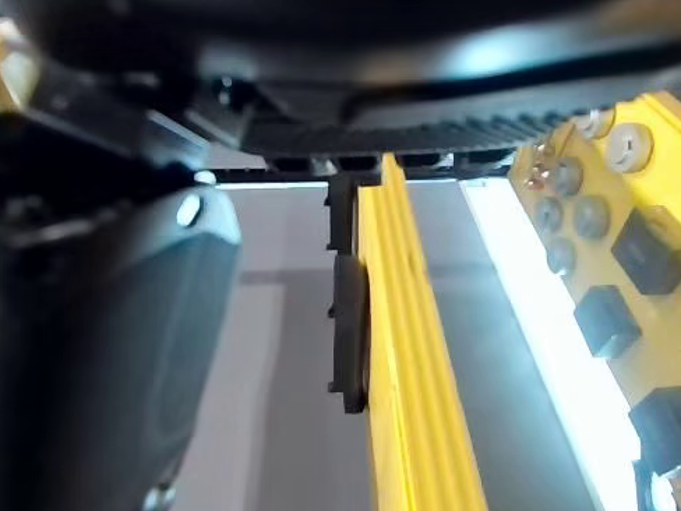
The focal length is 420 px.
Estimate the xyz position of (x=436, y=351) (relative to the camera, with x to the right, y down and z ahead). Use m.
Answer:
(0.072, 0.072, 0.318)

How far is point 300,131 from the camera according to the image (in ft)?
0.214

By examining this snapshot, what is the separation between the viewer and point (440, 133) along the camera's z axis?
2.53 inches

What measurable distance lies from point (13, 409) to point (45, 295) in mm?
13

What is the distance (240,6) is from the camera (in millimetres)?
43

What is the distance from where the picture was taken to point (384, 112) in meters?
0.058

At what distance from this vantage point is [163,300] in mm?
61

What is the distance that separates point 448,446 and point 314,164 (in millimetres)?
241

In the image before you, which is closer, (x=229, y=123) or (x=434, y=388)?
(x=229, y=123)

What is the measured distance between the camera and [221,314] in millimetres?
79

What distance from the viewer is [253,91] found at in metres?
0.055

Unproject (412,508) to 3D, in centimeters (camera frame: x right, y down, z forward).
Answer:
(4.2, 14.7, 25.1)

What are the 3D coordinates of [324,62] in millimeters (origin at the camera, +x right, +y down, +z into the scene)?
(-2, -22, 48)

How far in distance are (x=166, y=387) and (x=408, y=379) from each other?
0.832 feet

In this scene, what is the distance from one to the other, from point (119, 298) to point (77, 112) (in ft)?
0.086

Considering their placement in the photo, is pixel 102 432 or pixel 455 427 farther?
pixel 455 427

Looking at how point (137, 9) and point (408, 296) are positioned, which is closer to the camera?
point (137, 9)

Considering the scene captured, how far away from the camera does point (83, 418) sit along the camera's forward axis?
54 mm

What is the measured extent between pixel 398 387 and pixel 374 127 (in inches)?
10.29

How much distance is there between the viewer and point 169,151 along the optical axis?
0.063 meters
